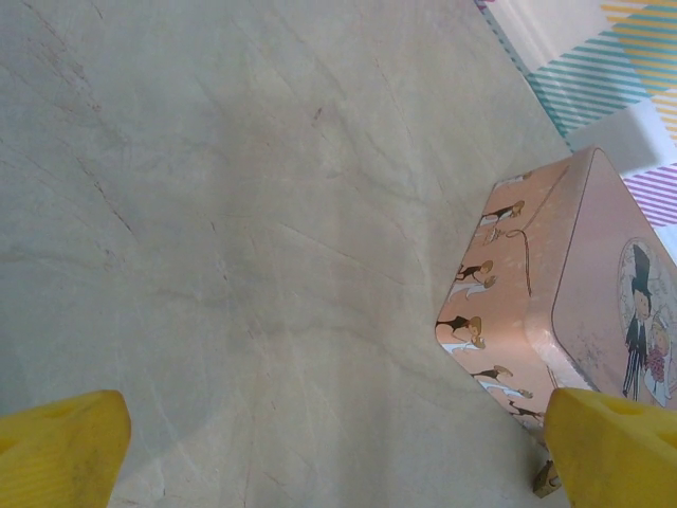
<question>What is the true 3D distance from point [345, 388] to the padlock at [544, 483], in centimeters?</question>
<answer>~19.1 cm.</answer>
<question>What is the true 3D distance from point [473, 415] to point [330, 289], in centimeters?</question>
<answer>~15.1 cm.</answer>
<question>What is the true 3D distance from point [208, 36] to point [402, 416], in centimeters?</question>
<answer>~25.8 cm.</answer>
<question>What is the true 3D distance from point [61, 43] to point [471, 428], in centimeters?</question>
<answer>~33.7 cm.</answer>
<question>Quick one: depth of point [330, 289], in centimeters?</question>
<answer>~25.2 cm.</answer>
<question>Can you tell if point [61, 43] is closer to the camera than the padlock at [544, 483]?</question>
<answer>Yes.</answer>
